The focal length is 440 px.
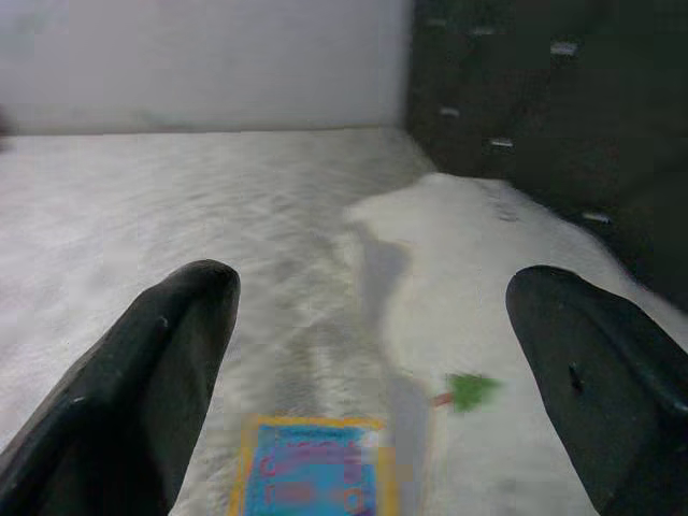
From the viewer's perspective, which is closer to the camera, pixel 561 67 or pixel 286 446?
pixel 286 446

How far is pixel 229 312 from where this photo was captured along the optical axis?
0.330 ft

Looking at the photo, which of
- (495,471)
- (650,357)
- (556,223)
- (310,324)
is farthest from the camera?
(310,324)

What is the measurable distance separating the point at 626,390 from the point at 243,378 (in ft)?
1.81

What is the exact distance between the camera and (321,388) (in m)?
0.56

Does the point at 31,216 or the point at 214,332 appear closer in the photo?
the point at 214,332

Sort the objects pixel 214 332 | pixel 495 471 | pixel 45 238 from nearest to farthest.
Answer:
pixel 214 332 < pixel 495 471 < pixel 45 238

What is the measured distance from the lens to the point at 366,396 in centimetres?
55.7

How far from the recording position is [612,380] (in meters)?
0.07

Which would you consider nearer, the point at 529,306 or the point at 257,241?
the point at 529,306

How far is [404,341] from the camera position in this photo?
47.2 centimetres

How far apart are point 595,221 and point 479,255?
0.20 m

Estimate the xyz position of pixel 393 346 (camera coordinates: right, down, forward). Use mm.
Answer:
(51, 97, 483)

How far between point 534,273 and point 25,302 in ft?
2.65

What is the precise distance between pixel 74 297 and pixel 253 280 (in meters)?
0.28

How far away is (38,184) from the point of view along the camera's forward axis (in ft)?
3.46

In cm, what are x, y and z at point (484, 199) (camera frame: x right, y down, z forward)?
(19.2, -8.3, 61.6)

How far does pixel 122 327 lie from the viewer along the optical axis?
0.07 meters

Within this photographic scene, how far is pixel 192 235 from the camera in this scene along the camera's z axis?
86.2 cm

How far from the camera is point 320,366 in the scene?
0.59 metres

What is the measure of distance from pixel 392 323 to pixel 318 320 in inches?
7.57

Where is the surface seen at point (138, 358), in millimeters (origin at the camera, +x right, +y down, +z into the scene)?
(-30, 14, 62)

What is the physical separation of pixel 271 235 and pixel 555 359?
0.81 m
